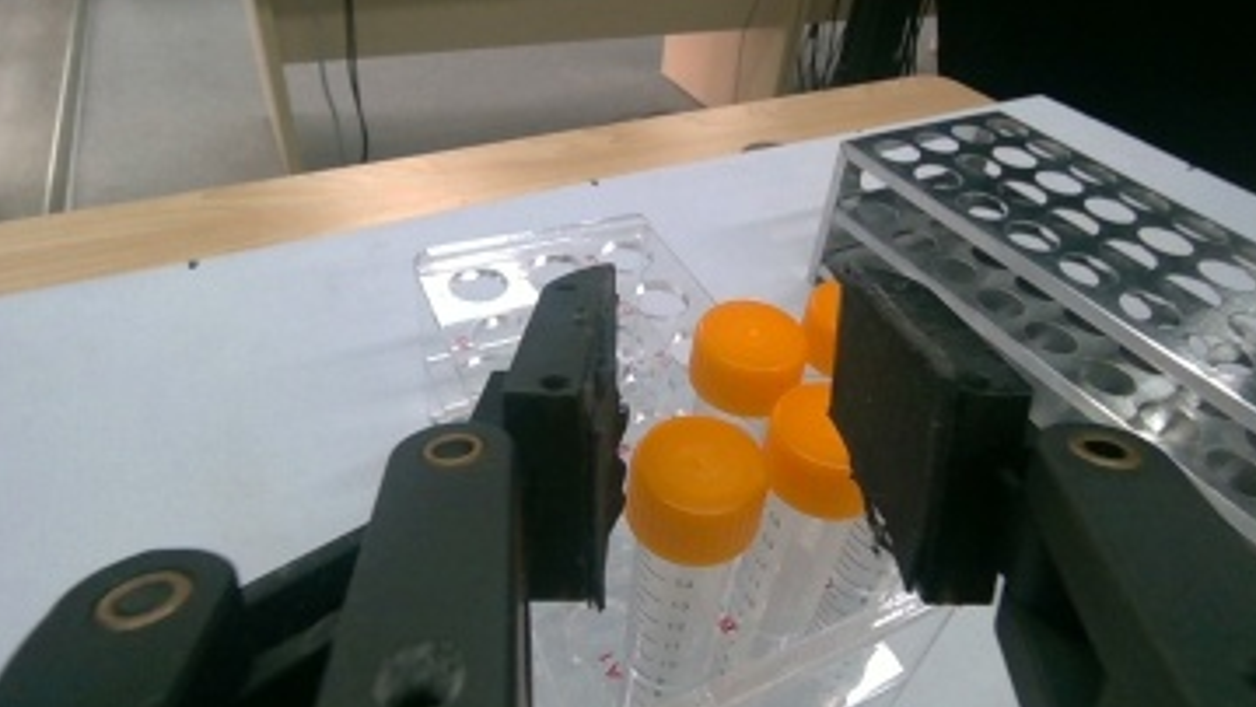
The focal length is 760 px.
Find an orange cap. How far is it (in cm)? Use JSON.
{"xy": [697, 484], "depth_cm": 11.4}
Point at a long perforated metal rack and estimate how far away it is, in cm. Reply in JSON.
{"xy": [1177, 337], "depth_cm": 22.9}
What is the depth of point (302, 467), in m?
0.252
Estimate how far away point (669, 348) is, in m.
0.211
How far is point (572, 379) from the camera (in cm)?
7.7
